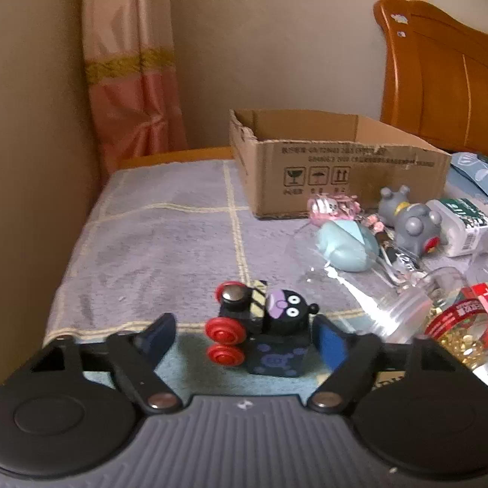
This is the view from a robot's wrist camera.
Looking at the black toy train, how wide is it?
0.043 m
What is the true 3D distance from the black toy train @ 259,331 to the red label @ 465,309?
0.120 m
Depth estimate for the red label @ 465,309, please.
0.120 m
